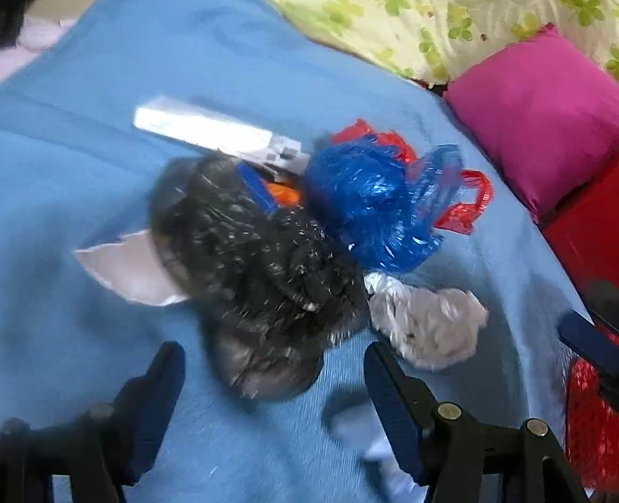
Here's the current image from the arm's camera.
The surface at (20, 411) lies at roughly 92mm from the camera.
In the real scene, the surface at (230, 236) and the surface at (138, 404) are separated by 78mm, point to point.
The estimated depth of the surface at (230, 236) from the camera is 132mm.
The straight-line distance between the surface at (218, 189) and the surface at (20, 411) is 145mm.
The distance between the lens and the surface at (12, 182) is 148mm.
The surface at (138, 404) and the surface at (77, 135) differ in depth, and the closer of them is the surface at (138, 404).
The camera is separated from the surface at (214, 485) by 113mm.
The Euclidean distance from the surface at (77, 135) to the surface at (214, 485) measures 251mm.
